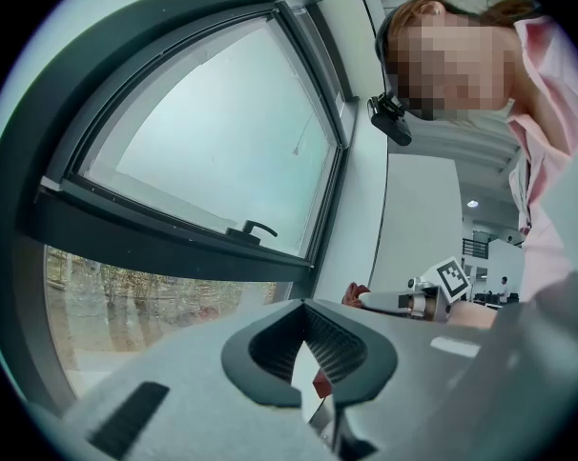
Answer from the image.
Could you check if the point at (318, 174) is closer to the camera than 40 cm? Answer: Nope.
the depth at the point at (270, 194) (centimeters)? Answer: About 50.2 cm from the camera.
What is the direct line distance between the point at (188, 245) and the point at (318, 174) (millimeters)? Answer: It comes to 723 mm.
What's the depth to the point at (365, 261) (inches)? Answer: I'd say 25.3 in.
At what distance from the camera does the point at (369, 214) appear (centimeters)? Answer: Approximately 69.7 cm.
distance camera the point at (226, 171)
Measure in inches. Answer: Its depth is about 13.9 in.
